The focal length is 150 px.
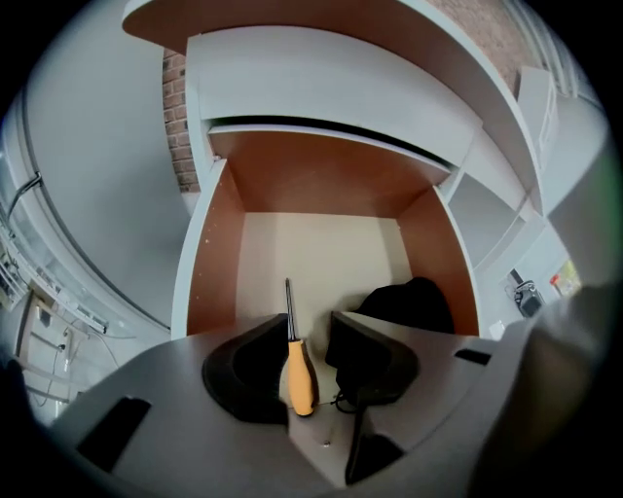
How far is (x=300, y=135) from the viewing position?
0.114 meters

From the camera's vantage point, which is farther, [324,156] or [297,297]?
[297,297]

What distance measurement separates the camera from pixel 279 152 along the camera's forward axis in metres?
0.130

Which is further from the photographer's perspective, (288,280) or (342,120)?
(288,280)

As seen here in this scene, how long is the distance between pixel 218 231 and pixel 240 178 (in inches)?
2.85

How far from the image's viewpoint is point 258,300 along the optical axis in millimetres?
163

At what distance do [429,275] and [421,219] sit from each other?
0.280ft

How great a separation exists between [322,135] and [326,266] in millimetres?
150

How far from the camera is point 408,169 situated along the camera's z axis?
0.149 metres

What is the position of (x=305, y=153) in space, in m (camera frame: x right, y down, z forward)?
(-0.005, -0.094, 0.133)

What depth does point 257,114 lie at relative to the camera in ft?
0.306

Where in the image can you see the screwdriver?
(298, 375)

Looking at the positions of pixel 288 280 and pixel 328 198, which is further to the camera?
pixel 328 198

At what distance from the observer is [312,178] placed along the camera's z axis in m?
0.167

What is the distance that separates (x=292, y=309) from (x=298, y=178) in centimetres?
15.7

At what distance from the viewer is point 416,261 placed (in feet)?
0.660

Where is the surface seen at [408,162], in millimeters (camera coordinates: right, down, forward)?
(115, -98, 140)

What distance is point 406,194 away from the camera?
0.189 metres
